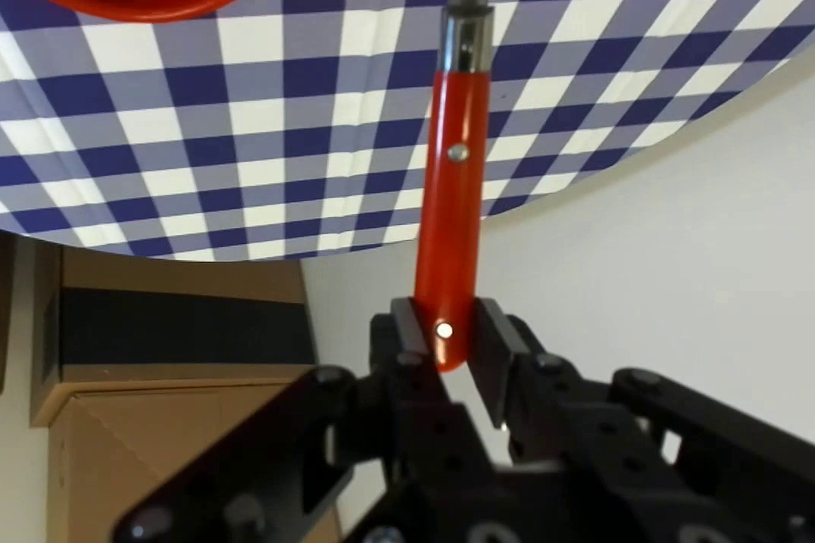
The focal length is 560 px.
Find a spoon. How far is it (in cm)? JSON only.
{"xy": [449, 188], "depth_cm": 15.3}
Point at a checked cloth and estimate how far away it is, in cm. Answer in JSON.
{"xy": [158, 126], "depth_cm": 46.0}
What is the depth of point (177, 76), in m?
0.41
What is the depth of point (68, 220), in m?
0.55
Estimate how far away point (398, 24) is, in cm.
41.3
